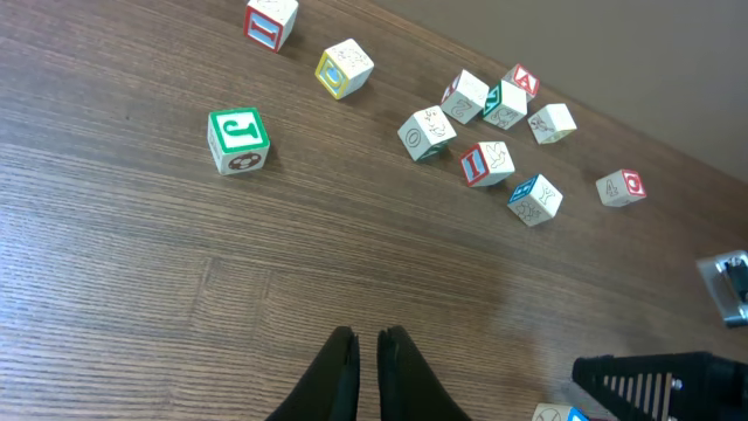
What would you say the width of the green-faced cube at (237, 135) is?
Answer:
1.4 inches
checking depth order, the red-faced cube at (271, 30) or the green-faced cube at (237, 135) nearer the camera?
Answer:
the green-faced cube
